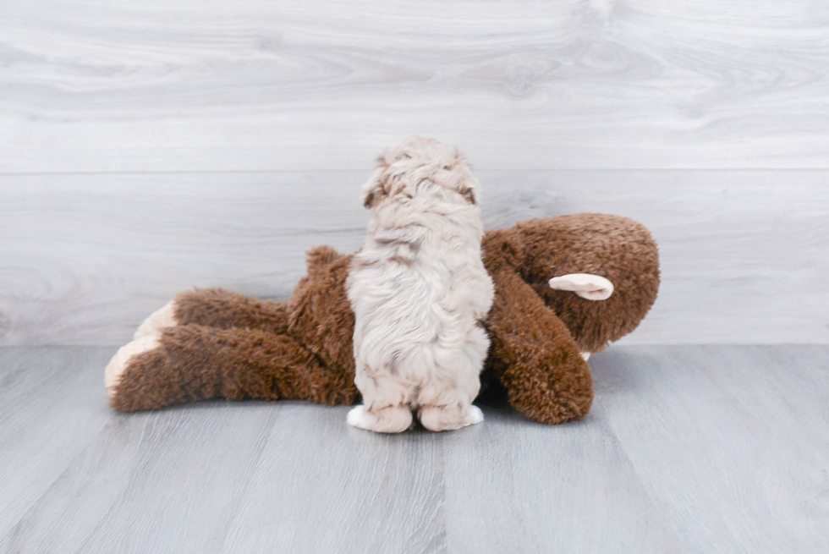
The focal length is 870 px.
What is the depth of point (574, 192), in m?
0.875
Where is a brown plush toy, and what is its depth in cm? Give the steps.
Position in the image: (326, 324)
Opposite edges: (106, 370), (656, 290)
Span in the image = √((656 - 106)² + (370 - 290)²) = 556 px
True span ≈ 49.6 cm
Distance from the camera = focal length × true span / span in the image = 870 × 49.6 / 556 = 77.6 cm
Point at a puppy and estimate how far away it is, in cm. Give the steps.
Position in the image: (419, 293)
Opposite edges: (404, 430), (425, 140)
Span in the image = √((425 - 404)² + (430 - 140)²) = 291 px
True span ≈ 23.6 cm
Distance from the camera = focal length × true span / span in the image = 870 × 23.6 / 291 = 70.6 cm
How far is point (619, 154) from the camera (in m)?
0.868
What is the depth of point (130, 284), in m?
0.906
